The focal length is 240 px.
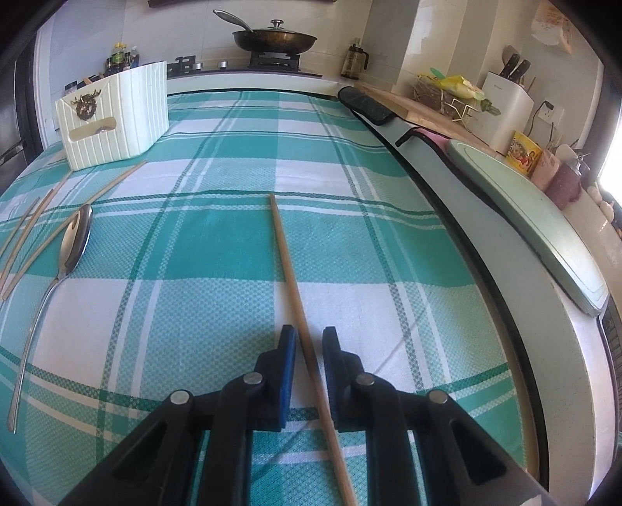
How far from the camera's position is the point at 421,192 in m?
0.262

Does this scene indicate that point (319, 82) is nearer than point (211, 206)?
No

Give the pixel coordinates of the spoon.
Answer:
(74,241)

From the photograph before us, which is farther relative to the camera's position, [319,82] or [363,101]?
[319,82]

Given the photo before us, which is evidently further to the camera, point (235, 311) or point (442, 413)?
point (235, 311)

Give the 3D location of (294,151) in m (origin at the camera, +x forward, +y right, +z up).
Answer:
(0.272, -0.016, 0.146)

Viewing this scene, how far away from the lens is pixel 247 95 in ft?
1.542

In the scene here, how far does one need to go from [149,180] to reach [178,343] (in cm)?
18.9

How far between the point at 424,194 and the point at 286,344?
0.836 ft

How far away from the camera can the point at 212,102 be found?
16.32 inches

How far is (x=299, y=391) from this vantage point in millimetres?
109

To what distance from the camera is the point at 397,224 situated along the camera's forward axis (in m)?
0.208

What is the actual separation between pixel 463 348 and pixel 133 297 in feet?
0.733

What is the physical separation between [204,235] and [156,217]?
0.055 m

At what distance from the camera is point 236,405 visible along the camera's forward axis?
0.063m

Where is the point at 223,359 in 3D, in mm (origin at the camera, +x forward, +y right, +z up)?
(112, -43, -47)

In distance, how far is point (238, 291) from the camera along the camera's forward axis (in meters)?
0.139

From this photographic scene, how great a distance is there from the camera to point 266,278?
14.9 centimetres
